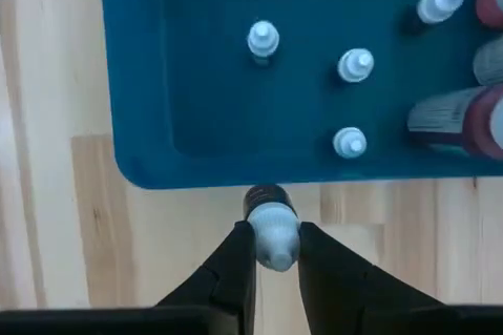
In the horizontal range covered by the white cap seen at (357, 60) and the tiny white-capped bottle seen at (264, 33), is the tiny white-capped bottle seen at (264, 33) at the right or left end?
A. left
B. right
A. left
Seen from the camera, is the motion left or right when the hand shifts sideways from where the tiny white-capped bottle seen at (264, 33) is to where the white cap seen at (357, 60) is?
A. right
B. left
A. right
